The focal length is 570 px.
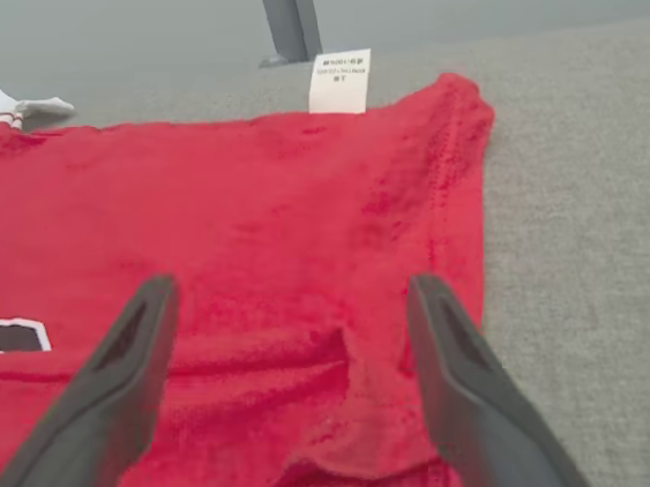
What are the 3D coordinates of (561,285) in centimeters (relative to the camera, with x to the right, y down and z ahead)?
(6.9, 1.2, 17.4)

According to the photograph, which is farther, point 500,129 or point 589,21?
point 589,21

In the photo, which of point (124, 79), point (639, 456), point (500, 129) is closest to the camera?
point (639, 456)

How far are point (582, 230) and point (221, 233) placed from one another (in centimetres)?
12.3

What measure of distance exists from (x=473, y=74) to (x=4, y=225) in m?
0.235

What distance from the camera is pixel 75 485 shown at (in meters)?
0.064

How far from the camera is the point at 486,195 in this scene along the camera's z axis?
21.0 centimetres

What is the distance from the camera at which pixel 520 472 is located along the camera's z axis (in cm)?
6.9

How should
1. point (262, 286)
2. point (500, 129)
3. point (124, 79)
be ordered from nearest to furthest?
point (262, 286)
point (500, 129)
point (124, 79)

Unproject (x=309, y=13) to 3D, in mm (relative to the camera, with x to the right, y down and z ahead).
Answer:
(-19, -256, 626)

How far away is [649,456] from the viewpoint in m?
0.134

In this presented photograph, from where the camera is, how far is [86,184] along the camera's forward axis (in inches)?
10.03

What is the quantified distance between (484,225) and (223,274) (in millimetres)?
90

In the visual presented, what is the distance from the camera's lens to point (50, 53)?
70.8cm

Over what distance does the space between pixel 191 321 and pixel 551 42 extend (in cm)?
24.3

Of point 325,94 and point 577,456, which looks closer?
point 577,456

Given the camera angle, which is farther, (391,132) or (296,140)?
(296,140)

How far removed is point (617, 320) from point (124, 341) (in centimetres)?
13.4

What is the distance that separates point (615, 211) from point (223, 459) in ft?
0.479

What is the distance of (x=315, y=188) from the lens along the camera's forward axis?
21.3 centimetres

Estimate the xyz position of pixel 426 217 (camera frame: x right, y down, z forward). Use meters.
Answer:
(0.034, -0.009, 0.200)

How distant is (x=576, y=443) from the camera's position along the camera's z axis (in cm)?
13.8

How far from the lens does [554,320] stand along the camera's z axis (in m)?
0.164
